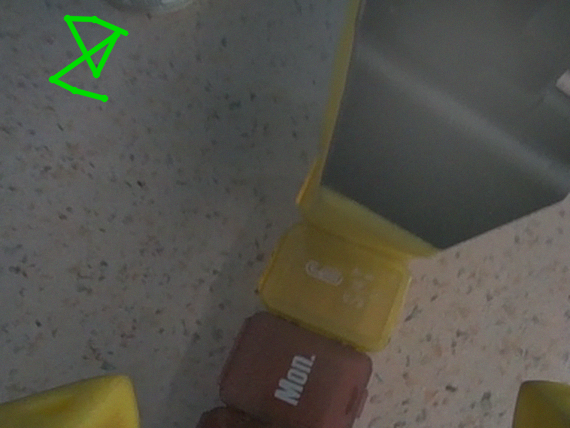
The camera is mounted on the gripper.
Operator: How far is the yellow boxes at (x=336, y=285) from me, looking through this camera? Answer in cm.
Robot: 17.1
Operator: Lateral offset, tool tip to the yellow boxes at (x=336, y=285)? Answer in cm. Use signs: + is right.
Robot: 0.3
